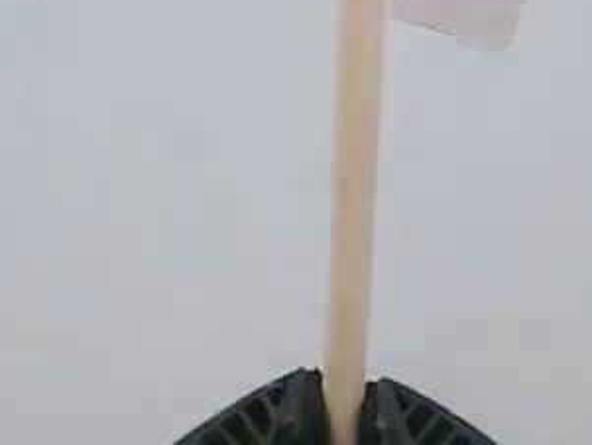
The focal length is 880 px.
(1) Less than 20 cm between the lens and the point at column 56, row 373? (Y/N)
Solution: N.
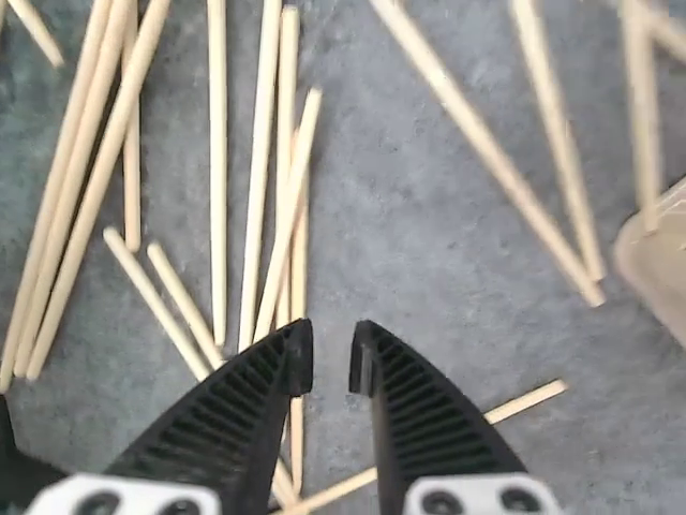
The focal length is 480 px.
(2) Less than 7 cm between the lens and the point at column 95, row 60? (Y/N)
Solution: N.
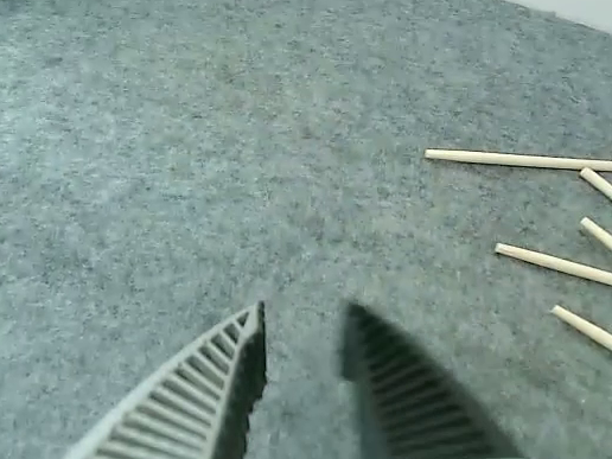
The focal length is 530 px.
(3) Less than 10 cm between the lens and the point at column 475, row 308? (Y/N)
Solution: N.
